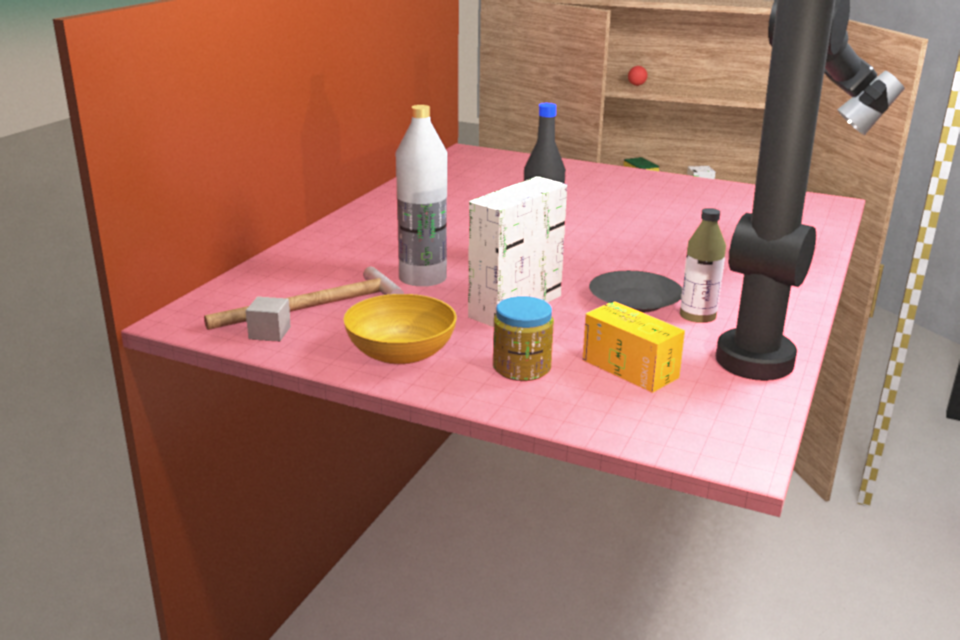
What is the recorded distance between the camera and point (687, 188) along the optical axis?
88.11 inches

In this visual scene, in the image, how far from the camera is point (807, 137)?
127.2 cm

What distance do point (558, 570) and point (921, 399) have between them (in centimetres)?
153.0

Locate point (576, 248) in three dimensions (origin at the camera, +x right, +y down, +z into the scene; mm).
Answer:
(190, -141, 1885)

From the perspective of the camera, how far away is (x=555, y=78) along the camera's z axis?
2.600 metres

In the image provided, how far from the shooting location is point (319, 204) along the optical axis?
1.998 meters

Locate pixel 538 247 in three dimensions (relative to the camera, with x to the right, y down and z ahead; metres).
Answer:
(0.097, -0.120, 1.581)

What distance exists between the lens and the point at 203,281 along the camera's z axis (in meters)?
1.699

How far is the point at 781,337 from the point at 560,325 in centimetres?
35.0

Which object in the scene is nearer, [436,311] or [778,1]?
[778,1]

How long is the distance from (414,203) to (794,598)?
139.5 centimetres

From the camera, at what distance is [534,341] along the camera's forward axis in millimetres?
1372

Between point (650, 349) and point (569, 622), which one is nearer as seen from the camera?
point (650, 349)

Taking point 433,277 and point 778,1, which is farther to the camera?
point 433,277

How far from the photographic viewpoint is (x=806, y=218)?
2.063m

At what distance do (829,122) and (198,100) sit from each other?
1612 millimetres

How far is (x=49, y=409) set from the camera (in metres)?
3.025
